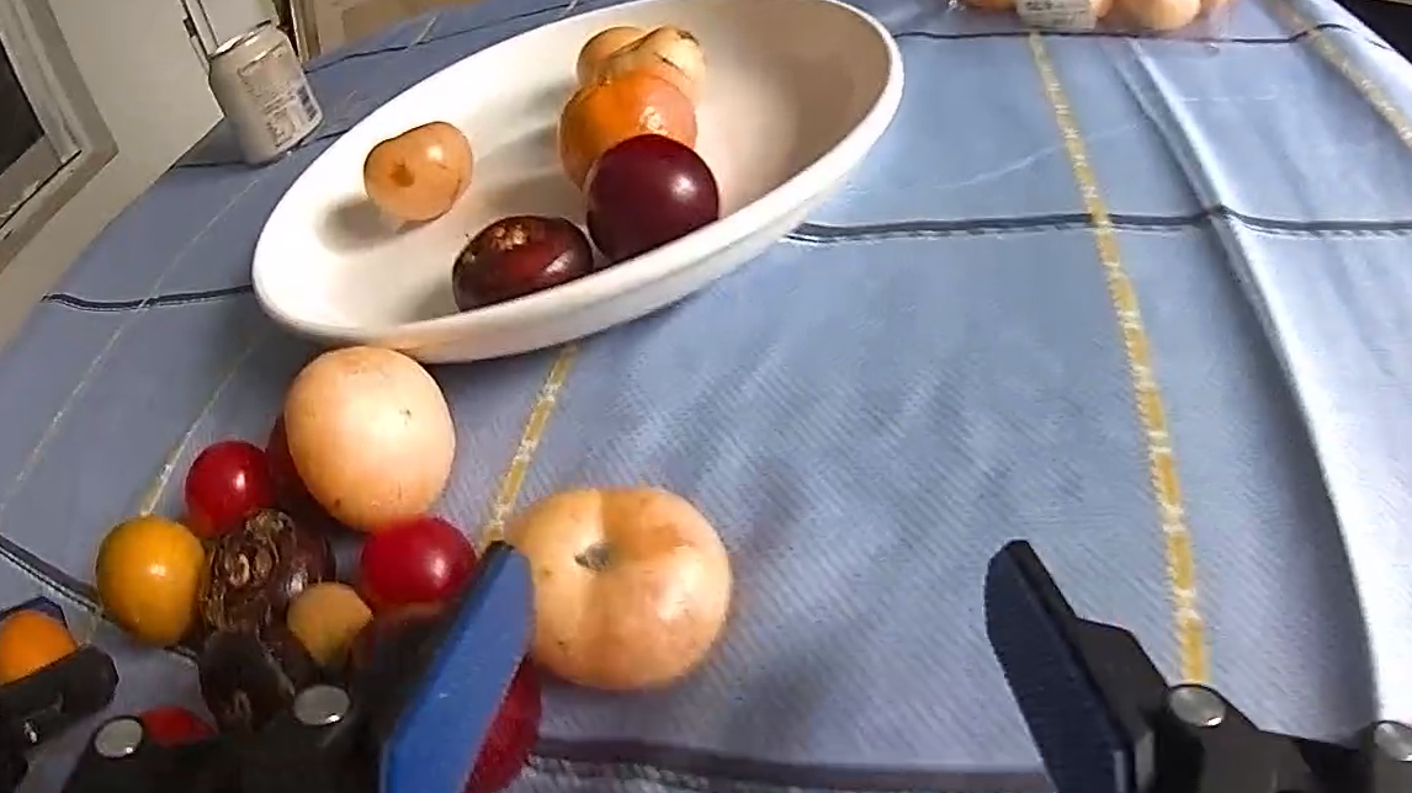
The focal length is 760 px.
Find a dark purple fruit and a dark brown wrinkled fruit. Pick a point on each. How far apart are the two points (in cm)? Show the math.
Dark purple fruit: pixel (654, 192), depth ≈ 20.5 cm
Dark brown wrinkled fruit: pixel (510, 259), depth ≈ 20.6 cm
Difference across the image ≈ 4.5 cm
Depth difference = 20.6 − 20.5 = 0.1 cm
Total distance = √(difference across the image² + depth difference²) = √(4.5² + 0.1²) = 4.5 cm
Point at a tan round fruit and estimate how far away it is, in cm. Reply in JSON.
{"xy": [633, 581], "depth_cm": 13.0}
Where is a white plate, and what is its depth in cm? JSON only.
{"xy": [805, 81], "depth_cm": 29.5}
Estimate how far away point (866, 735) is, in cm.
12.7
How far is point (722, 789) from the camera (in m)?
0.12
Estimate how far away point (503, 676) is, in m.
0.10
